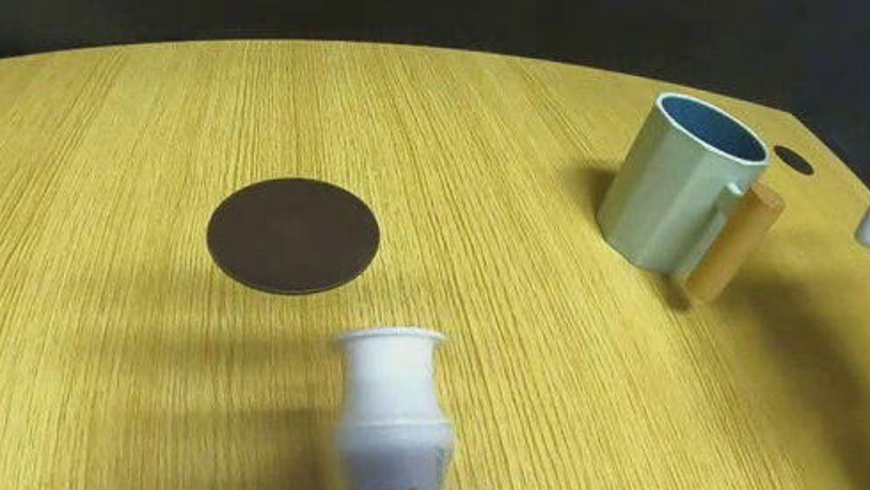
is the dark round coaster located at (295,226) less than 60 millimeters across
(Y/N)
N

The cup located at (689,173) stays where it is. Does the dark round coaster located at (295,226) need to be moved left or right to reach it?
right

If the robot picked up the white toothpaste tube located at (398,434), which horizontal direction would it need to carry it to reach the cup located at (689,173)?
right

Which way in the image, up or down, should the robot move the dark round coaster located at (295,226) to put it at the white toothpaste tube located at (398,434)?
down

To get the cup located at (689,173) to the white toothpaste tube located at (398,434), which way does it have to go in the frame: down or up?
down

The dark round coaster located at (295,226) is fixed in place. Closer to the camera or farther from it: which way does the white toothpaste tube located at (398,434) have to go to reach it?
farther

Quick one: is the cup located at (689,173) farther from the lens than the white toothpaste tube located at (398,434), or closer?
farther

